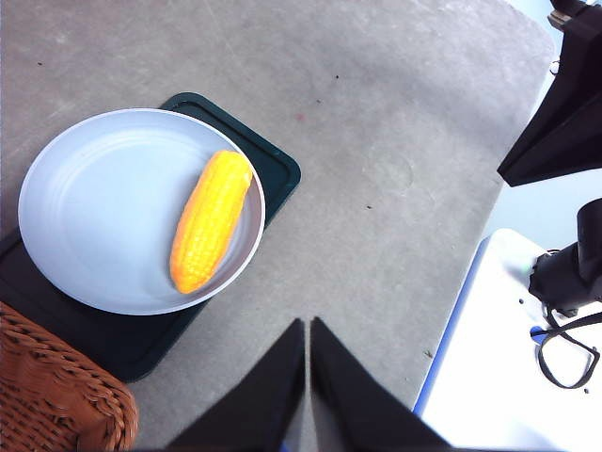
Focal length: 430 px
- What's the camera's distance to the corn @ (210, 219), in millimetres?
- The depth is 379 mm.
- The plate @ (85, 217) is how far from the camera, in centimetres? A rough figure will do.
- 38 cm, roughly.
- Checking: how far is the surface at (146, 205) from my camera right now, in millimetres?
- 404 mm or so.
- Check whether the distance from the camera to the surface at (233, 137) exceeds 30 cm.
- Yes
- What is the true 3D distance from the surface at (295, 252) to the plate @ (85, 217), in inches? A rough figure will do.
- I'd say 8 in.
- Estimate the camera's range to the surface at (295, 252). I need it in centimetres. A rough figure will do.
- 43 cm from the camera.
